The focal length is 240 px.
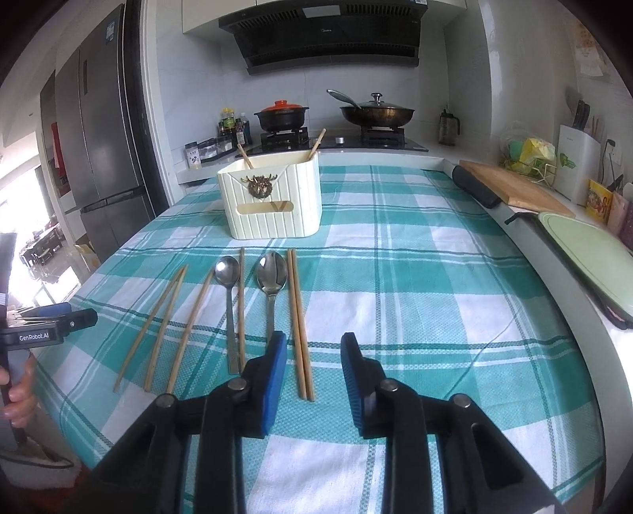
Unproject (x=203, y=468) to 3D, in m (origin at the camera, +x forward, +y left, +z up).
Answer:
(0.041, 0.027, -0.048)

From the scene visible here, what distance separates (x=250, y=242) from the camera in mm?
413

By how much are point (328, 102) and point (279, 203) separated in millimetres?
1093

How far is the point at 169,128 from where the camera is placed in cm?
74.8

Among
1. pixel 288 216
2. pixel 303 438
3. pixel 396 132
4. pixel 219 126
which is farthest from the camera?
pixel 219 126

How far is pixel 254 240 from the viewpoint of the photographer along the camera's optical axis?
1.362 feet

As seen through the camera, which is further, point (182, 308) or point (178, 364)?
point (182, 308)

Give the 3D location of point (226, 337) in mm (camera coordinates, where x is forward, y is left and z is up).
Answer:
(249, 94, -69)

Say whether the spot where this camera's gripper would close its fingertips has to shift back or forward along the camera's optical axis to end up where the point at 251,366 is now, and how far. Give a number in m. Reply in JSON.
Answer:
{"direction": "back", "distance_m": 0.037}

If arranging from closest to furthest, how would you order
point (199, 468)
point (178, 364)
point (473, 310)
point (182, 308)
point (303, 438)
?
point (199, 468) < point (303, 438) < point (178, 364) < point (473, 310) < point (182, 308)

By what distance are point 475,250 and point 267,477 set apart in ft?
1.342

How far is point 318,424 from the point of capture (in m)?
0.168

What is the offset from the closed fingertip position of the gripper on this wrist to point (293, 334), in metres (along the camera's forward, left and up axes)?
(0.116, 0.021, -0.026)

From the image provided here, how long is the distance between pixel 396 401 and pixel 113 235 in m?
1.604

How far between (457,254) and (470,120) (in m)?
0.911

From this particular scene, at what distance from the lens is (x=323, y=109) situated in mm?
1110

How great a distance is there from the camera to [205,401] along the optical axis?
6.8 centimetres

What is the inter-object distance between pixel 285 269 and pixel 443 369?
0.734 ft

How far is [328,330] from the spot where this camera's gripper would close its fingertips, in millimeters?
122

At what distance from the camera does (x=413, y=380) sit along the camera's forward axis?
18.9cm

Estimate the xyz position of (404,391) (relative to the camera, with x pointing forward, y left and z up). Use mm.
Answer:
(73, -32, -40)

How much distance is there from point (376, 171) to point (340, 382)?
68.2 centimetres

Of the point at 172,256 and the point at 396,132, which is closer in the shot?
the point at 172,256

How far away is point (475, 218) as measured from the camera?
0.423 m

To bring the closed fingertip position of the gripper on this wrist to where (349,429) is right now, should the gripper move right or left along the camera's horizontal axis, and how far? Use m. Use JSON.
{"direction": "right", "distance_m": 0.028}

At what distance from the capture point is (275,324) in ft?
0.856

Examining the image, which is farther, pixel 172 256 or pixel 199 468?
pixel 172 256
